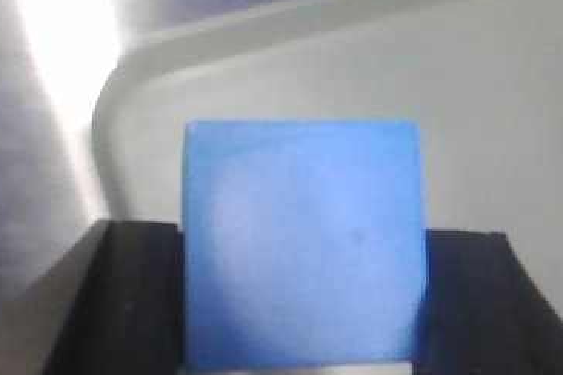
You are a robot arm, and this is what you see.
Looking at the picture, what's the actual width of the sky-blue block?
From the image, the width of the sky-blue block is estimated at 3.2 centimetres.
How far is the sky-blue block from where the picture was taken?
By my estimate, the sky-blue block is 10.2 centimetres from the camera.
